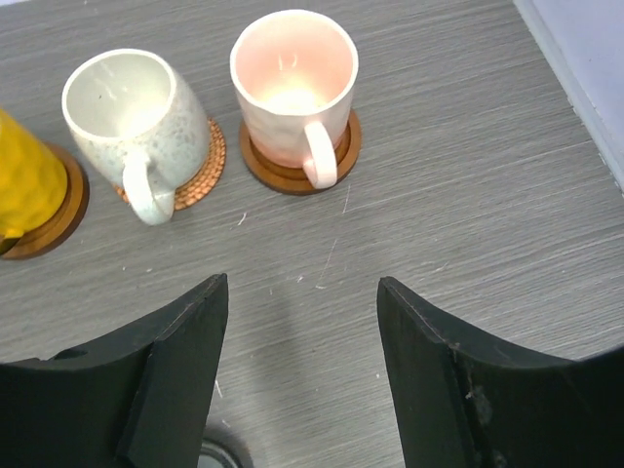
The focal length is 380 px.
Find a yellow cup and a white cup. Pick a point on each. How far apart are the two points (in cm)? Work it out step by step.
Yellow cup: at (33, 175), depth ≈ 28.3 cm
White cup: at (135, 117), depth ≈ 30.6 cm
Gap in the image plane ≈ 8.3 cm
Depth gap = 30.6 - 28.3 = 2.3 cm
Distance = √(gap in the image plane² + depth gap²) = √(8.3² + 2.3²) = 8.6 cm
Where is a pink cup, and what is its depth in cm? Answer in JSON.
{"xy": [293, 58], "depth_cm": 28.5}
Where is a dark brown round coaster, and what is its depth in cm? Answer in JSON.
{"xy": [49, 236], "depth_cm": 31.6}
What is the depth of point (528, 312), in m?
0.305
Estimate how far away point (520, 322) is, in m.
0.303
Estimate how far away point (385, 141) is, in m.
0.351
